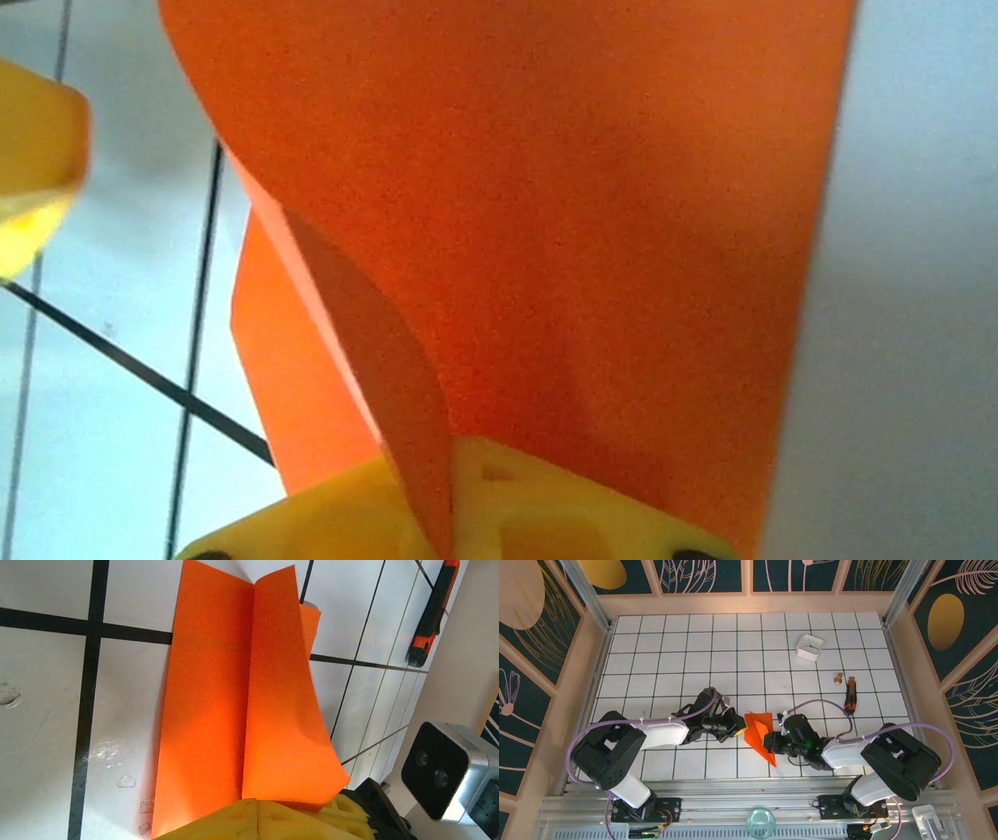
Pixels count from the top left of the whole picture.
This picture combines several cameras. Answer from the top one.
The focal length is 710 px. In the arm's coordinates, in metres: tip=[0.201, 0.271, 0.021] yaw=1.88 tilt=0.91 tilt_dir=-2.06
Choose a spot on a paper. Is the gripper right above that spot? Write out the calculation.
Paper: pixel (577, 103)
Spot straight below the gripper: (499, 464)
Gap right in the picture ≈ 0.016 m
Gap up in the picture ≈ 0.050 m
Picture right, in the arm's axes = (cos(yaw), sin(yaw)) = (cos(1.88), sin(1.88)) = (-0.304, 0.953)
Picture up, in the arm's axes = (-sin(yaw), cos(yaw)) = (-0.953, -0.304)
Move = gap right · picture right + gap up · picture up = 0.016 · (-0.304, 0.953) + 0.050 · (-0.953, -0.304) = (-0.053, 0.000) m
New position = tip + move = (0.201, 0.271) + (-0.053, 0.000) = (0.148, 0.271) m
Length of the move = √((-0.053)² + 0.000²) = 0.053 m
Lined up (within 0.02 m)? 0.053 ≥ 0.02, so no
